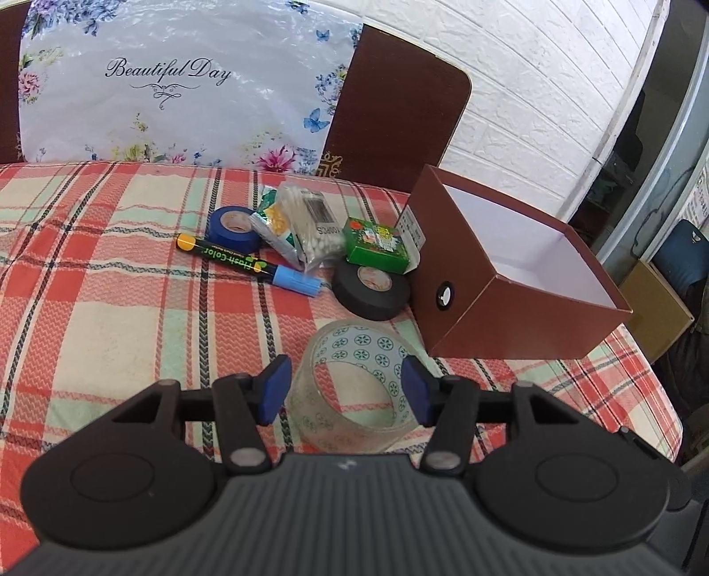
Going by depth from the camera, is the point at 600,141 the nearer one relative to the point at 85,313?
no

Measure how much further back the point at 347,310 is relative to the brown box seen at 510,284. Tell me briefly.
2.9 inches.

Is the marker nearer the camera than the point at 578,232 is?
yes

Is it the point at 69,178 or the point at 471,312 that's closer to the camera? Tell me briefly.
The point at 471,312.

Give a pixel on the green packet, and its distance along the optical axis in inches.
377,244, 12.5 inches

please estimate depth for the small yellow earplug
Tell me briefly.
I can't spot any small yellow earplug.

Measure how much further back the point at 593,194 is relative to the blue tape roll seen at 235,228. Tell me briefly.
That's about 56.0 inches.

